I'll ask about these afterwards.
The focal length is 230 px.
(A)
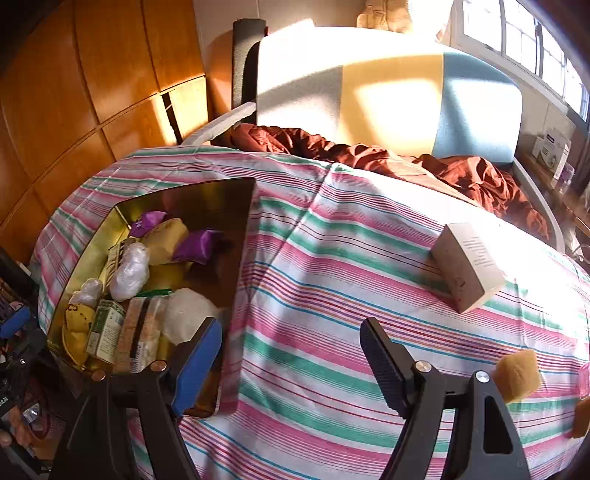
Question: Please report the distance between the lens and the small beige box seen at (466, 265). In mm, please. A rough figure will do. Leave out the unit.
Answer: 192

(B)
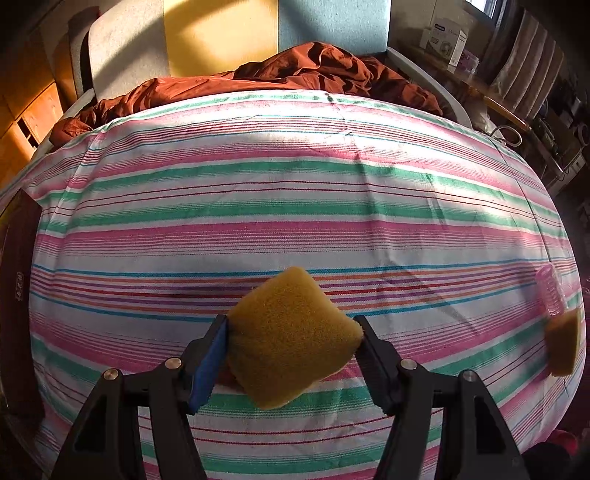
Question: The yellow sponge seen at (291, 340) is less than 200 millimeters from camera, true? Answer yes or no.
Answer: Yes

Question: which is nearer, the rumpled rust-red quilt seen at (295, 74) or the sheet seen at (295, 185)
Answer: sheet

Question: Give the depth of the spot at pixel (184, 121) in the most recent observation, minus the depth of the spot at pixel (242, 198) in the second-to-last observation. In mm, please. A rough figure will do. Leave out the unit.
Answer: -95

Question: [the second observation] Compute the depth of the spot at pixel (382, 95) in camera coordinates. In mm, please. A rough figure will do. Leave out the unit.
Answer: 369

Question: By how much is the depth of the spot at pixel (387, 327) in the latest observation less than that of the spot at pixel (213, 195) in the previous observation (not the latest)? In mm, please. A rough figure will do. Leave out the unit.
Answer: 173

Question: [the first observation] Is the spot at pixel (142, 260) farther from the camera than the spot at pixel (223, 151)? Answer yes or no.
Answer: No

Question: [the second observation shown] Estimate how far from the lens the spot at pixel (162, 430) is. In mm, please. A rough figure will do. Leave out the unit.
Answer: 41

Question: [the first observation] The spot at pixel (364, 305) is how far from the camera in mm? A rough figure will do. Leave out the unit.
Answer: 221

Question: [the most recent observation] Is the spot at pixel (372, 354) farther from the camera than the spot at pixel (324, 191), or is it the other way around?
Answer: spot at pixel (324, 191)

